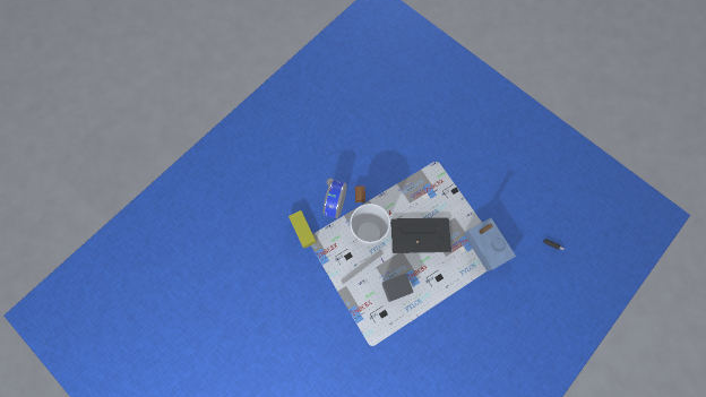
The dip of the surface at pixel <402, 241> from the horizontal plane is 0°.
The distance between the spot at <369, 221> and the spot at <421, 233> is 0.124 m.
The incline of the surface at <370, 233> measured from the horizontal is 0°.
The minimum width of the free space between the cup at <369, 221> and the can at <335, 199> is 0.041 m.
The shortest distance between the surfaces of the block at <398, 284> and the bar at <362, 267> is 0.051 m.
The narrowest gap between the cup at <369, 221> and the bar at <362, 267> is 0.018 m.
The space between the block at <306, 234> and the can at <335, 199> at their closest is 0.043 m.
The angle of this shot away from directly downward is 16°.
